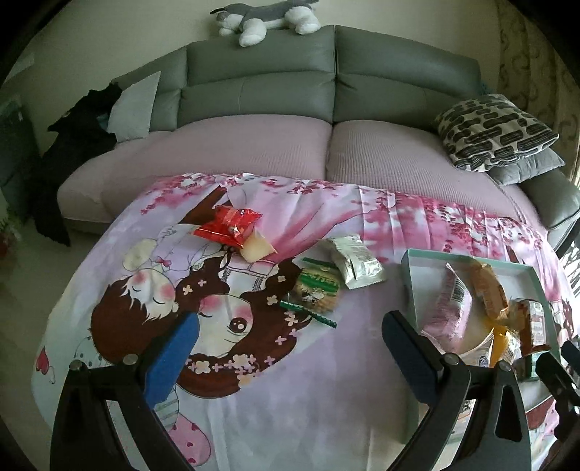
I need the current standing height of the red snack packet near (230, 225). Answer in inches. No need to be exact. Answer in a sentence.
It's 2 inches tall.
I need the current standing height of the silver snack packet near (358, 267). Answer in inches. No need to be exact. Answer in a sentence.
I'd say 1 inch.
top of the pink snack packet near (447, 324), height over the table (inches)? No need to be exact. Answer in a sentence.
Its top is 2 inches up.
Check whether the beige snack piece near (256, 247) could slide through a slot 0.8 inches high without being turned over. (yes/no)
No
